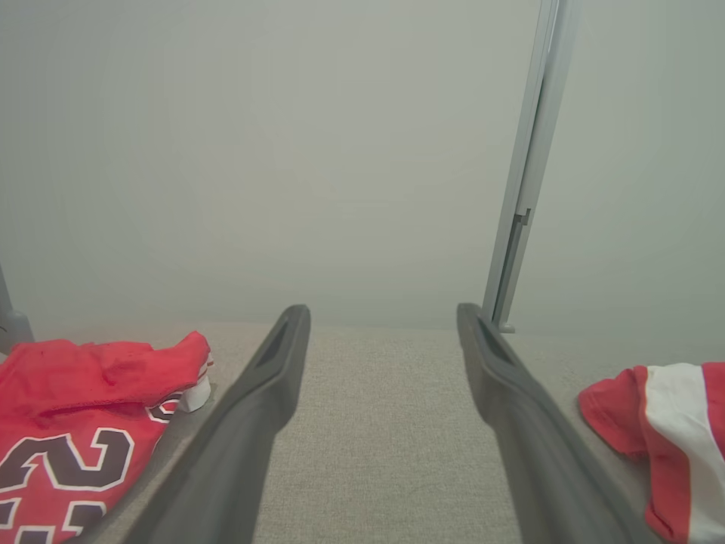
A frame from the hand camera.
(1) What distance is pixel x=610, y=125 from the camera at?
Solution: Estimated at 0.666 metres.
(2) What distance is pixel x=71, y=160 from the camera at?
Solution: Estimated at 0.648 metres.
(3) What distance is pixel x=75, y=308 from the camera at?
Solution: Estimated at 0.734 metres.
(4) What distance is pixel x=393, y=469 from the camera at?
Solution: Estimated at 0.260 metres.
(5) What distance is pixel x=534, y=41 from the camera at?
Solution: Estimated at 0.619 metres.
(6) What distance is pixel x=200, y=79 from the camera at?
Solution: Estimated at 0.618 metres.
